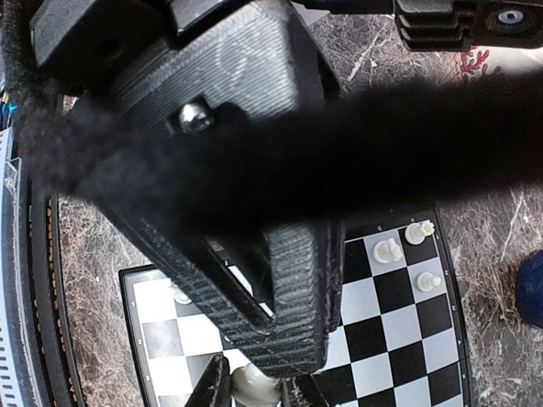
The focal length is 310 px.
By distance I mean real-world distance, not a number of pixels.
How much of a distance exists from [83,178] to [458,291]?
27.7 centimetres

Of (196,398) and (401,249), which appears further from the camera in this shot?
(401,249)

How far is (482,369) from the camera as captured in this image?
0.225 meters

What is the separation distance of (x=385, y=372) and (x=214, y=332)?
141 mm

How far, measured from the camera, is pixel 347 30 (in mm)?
324

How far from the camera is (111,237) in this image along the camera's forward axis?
262mm

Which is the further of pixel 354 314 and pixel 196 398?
pixel 354 314

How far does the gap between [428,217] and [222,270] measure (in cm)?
23.0

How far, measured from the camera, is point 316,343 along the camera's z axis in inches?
2.56

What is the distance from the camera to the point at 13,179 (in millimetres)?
275

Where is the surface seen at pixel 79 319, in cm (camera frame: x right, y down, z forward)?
(-17.8, 10.8, 24.1)

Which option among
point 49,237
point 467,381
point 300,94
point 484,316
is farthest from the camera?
point 49,237

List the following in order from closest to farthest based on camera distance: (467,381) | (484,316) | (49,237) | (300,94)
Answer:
(300,94), (467,381), (484,316), (49,237)

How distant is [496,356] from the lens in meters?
0.228

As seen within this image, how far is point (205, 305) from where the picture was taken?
0.235ft

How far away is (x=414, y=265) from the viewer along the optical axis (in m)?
0.238

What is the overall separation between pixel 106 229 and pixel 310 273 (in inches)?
10.19

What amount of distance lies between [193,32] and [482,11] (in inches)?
2.89

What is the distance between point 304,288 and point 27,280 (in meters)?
0.323

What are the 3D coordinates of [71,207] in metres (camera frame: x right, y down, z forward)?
(-0.199, 0.003, 0.270)

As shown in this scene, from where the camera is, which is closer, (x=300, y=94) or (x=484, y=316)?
(x=300, y=94)

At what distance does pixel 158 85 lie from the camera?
5.7 cm

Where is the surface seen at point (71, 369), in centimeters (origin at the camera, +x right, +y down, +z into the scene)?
(-18.9, 15.8, 22.7)
